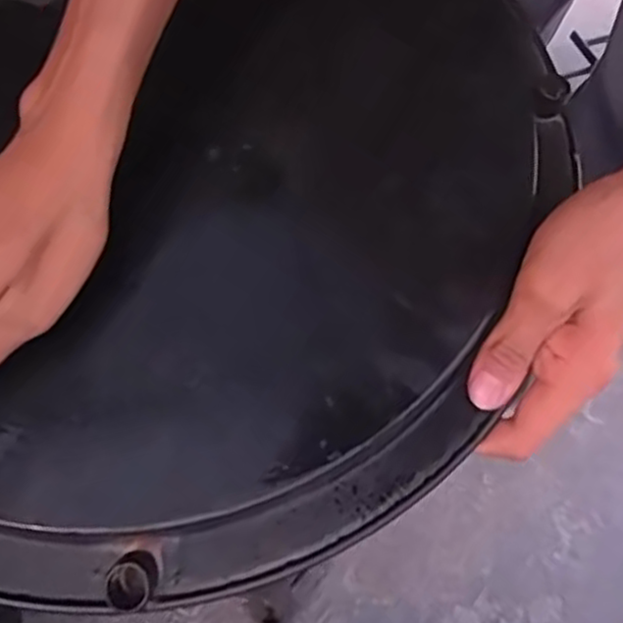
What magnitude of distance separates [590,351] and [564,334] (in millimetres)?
13

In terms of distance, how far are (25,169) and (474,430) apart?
0.747ft

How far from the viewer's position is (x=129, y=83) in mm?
296

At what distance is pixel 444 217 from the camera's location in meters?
0.34

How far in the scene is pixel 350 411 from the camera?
311 mm

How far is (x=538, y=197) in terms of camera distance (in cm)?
35.0

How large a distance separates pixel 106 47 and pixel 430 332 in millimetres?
190

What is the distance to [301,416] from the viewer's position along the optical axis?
1.029 ft

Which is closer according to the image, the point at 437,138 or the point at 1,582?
the point at 1,582

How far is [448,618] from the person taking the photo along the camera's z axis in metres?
1.02

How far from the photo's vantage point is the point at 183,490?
31.0 centimetres

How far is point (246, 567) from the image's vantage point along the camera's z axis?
0.31 metres

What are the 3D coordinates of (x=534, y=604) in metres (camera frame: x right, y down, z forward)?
(0.291, 0.373, 1.012)

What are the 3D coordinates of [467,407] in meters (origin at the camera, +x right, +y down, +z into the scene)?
(0.070, 0.041, 0.333)

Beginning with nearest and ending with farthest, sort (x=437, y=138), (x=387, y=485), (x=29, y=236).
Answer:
(x=29, y=236), (x=387, y=485), (x=437, y=138)

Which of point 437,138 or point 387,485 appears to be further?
point 437,138

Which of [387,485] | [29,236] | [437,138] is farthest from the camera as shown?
[437,138]

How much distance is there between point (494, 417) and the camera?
0.33 metres

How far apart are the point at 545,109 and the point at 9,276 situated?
0.956 feet

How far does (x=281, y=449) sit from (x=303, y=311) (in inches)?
2.55

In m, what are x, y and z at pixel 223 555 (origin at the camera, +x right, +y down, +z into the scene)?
(-0.037, 0.099, 0.314)

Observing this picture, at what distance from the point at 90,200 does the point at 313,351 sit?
119 millimetres
